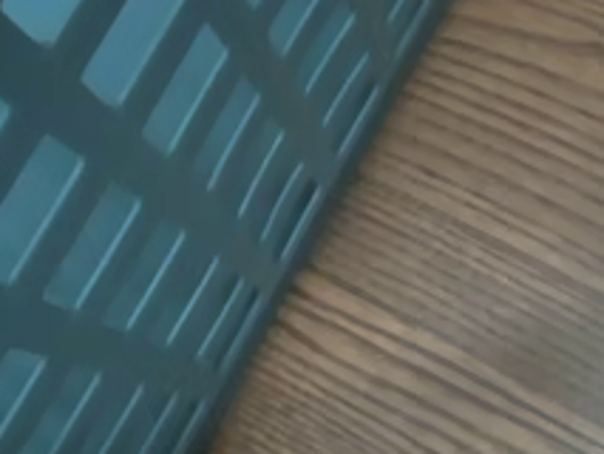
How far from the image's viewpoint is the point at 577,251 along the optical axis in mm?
302

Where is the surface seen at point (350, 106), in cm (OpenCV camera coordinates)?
(1.5, -3.5, 27.7)

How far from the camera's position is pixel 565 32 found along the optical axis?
32.8 centimetres

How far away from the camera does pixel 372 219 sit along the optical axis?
1.079ft

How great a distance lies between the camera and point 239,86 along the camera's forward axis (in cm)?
21.6

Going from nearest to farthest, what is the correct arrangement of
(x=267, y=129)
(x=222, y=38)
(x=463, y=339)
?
1. (x=222, y=38)
2. (x=267, y=129)
3. (x=463, y=339)

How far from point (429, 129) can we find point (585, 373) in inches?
4.10

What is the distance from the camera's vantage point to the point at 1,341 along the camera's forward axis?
0.613 feet

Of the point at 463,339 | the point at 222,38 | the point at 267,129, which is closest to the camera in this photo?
the point at 222,38

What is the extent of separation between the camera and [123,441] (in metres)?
0.253

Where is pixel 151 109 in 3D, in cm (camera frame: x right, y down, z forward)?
(-2.7, -2.2, 19.2)

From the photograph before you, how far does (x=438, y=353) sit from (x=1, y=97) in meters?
0.183

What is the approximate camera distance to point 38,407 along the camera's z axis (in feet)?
0.687

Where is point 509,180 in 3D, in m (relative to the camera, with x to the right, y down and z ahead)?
(0.072, -0.017, 0.317)

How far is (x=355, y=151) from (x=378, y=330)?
6.1cm

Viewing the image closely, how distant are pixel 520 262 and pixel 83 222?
6.38 inches

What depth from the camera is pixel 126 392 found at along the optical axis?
241 mm

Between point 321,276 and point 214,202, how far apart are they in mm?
102

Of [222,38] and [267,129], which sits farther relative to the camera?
[267,129]

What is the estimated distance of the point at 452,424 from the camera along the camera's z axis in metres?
0.297

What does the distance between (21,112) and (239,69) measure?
60 mm

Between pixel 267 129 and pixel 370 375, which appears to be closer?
pixel 267 129
